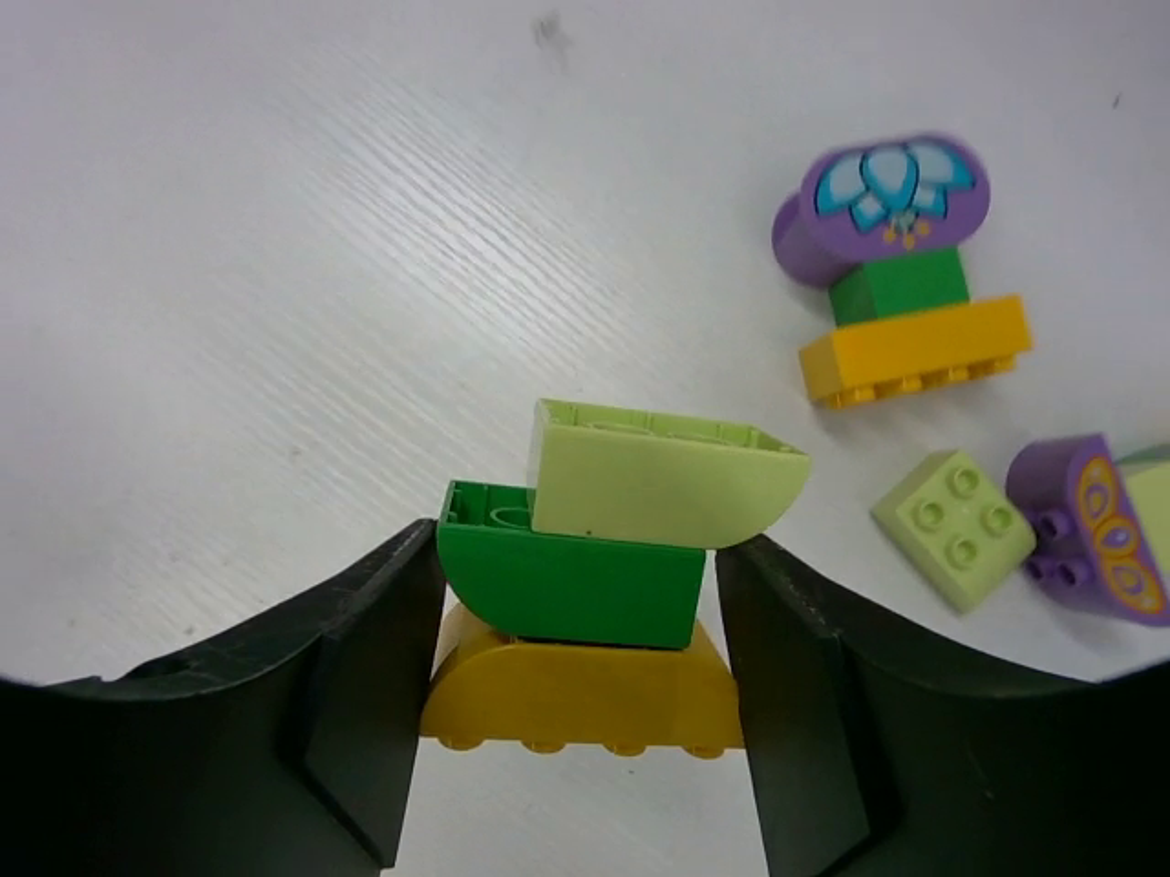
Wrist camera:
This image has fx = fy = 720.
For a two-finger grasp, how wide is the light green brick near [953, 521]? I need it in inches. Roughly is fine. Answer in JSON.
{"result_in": 2}

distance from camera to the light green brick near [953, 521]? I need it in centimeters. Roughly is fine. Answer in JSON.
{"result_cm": 23}

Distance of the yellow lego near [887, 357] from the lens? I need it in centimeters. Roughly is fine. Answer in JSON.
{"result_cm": 22}

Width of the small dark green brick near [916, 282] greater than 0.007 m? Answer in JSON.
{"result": true}

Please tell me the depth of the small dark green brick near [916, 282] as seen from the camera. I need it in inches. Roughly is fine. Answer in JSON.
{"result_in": 9}

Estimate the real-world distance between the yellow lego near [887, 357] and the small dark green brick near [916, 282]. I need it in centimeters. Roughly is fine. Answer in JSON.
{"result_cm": 3}

